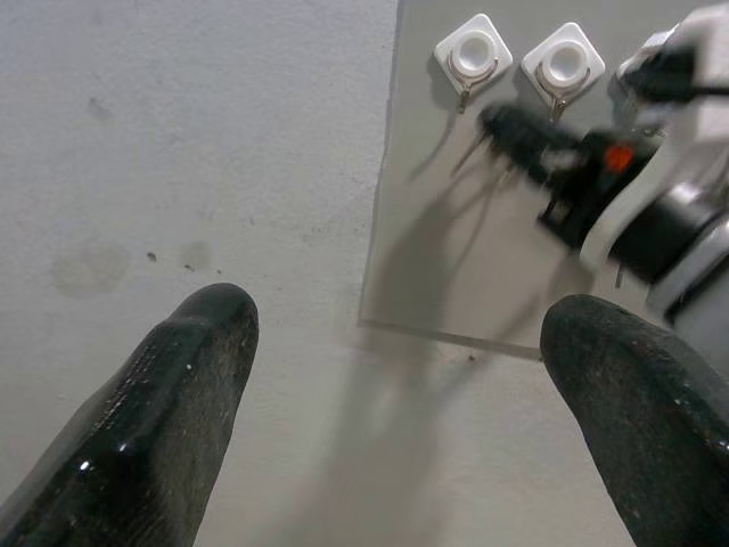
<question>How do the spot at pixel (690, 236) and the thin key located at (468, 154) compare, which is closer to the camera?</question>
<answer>the spot at pixel (690, 236)</answer>
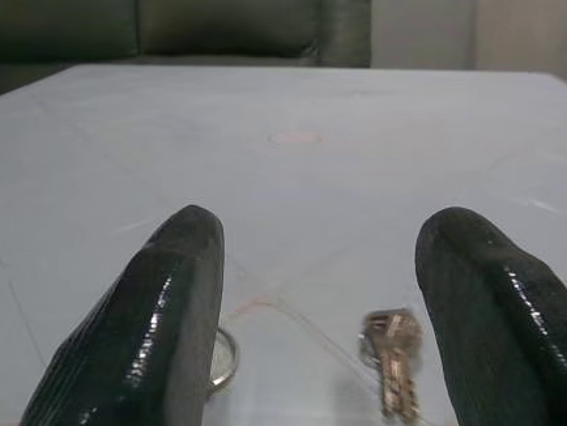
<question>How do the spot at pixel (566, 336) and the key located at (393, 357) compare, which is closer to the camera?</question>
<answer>the spot at pixel (566, 336)</answer>
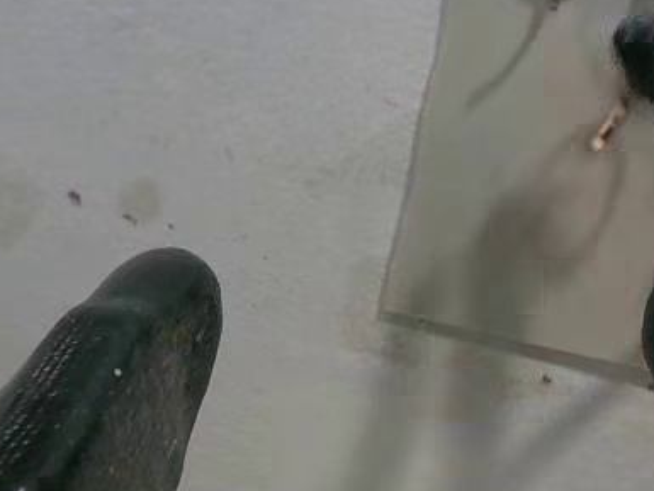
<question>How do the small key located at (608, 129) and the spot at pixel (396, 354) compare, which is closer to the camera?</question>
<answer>the small key located at (608, 129)</answer>
